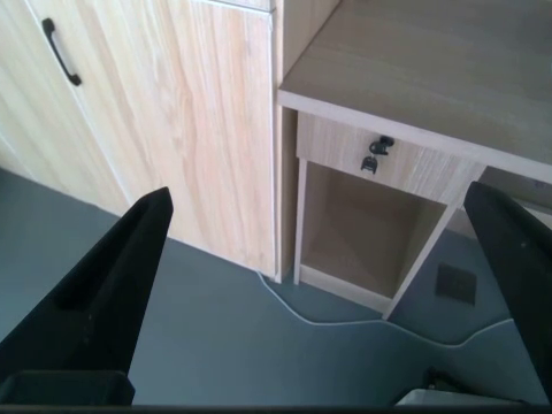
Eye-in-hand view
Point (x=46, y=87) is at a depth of 0.83 m.
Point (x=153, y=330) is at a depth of 1.07 m.
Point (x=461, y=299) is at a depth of 1.10 m.
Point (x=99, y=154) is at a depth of 0.94 m.
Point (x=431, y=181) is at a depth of 0.60 m.
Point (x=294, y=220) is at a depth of 0.95 m.
